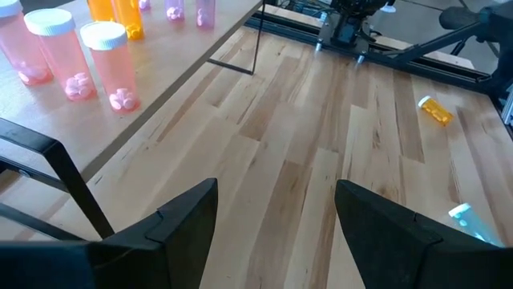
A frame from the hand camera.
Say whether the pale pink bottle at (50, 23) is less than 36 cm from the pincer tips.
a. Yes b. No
a
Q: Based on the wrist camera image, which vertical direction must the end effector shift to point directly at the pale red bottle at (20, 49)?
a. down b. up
b
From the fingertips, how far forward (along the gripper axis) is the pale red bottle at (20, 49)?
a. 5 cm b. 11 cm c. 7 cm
b
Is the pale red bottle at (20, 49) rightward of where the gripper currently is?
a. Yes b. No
b
